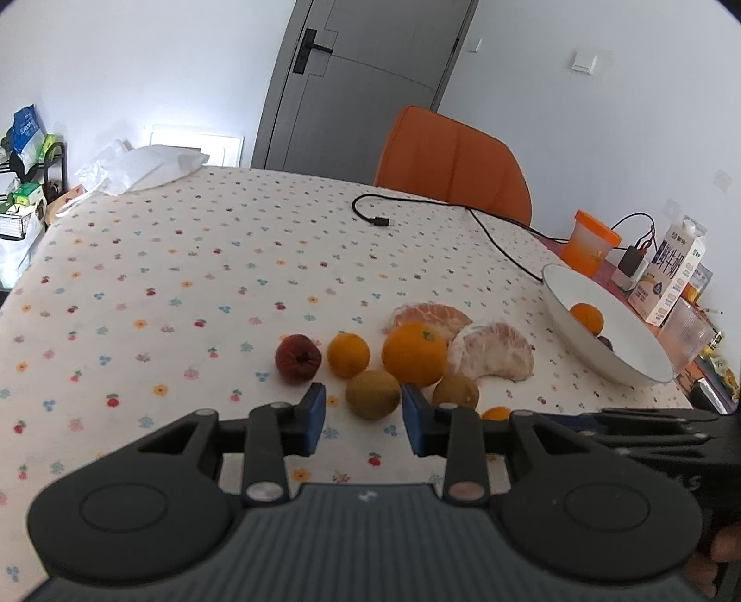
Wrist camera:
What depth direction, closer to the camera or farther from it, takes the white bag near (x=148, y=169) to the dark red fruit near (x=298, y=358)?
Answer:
closer
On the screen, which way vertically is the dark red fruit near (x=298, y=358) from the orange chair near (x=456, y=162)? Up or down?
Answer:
down
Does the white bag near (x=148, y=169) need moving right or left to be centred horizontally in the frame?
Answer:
right
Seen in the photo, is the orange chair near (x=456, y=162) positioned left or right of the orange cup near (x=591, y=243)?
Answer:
left
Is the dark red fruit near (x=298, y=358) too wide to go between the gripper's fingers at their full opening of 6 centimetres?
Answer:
no
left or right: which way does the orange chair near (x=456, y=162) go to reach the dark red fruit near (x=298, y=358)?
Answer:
left
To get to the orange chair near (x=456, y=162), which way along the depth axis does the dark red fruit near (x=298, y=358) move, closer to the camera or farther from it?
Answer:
farther
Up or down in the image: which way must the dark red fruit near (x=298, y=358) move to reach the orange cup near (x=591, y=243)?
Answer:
up
